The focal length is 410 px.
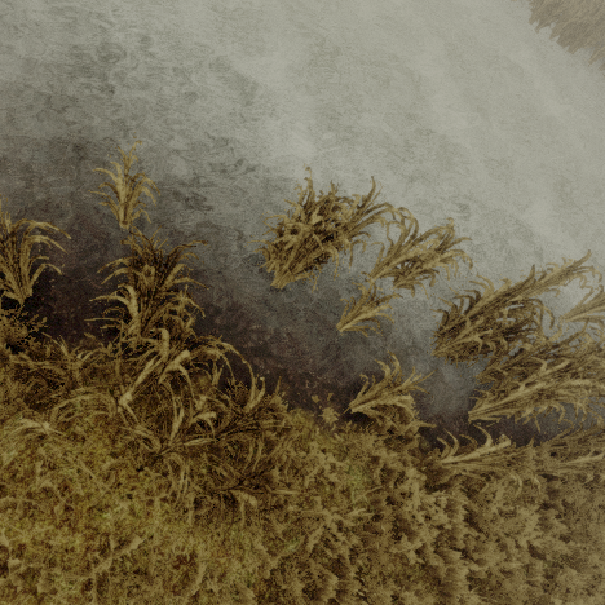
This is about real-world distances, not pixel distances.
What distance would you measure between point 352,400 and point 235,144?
4765 mm

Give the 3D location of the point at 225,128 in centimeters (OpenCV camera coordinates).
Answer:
(-140, -312, 728)

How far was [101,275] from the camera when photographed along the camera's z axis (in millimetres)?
5161

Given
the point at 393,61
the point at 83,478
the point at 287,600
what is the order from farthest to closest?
the point at 393,61
the point at 287,600
the point at 83,478

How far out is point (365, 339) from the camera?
6.56m

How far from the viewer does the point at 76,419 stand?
437cm

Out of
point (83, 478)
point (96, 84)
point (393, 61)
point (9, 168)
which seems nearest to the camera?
point (83, 478)

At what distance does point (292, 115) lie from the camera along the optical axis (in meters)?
8.24

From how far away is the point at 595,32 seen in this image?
599 inches

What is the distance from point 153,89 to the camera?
6.94 metres

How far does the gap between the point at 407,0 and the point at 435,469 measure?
13367 millimetres

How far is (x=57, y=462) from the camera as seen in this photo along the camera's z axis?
13.6 feet

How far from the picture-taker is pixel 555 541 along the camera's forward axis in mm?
6017

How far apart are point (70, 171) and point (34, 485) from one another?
4080mm

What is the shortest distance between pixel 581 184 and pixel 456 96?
13.9ft

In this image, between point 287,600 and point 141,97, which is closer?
point 287,600

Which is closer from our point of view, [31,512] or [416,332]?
[31,512]

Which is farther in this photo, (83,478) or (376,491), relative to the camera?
(376,491)

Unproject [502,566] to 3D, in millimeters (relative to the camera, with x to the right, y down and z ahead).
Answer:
(2476, 3313, 5447)

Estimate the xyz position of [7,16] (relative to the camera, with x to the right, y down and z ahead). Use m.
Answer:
(-4.79, -4.64, 6.28)

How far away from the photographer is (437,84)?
36.9 feet

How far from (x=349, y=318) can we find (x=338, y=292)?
772 mm

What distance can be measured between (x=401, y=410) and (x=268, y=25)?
343 inches
